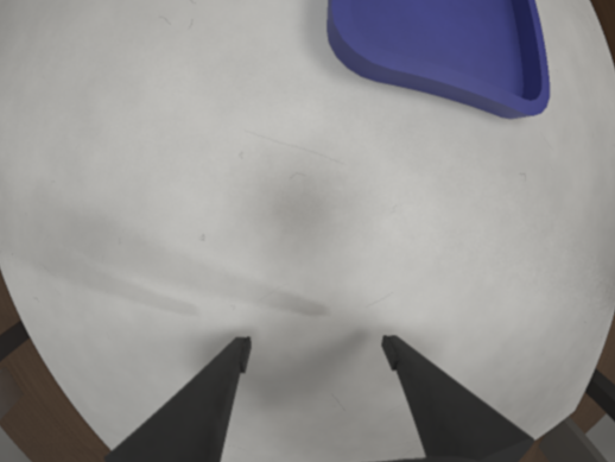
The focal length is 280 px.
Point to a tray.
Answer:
(442, 29)

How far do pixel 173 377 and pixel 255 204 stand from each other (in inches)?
4.64

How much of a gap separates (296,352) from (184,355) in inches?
2.53

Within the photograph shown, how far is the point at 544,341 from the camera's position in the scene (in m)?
0.156

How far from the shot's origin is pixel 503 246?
0.134 m

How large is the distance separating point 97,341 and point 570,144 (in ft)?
1.117

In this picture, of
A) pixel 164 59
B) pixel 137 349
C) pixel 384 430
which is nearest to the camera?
pixel 164 59

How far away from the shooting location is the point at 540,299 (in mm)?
146

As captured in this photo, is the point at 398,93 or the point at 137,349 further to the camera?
the point at 137,349

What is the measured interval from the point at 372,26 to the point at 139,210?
0.142m

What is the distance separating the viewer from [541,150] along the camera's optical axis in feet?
0.404

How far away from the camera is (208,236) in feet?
0.402

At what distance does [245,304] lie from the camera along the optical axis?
0.430 feet

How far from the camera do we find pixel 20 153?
0.336 feet

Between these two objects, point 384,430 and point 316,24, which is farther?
point 384,430

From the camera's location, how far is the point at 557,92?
115 mm

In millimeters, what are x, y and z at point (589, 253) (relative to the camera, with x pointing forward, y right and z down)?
(143, 231, 15)

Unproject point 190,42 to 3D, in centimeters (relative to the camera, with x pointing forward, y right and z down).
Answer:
(10.2, -5.3, -9.0)
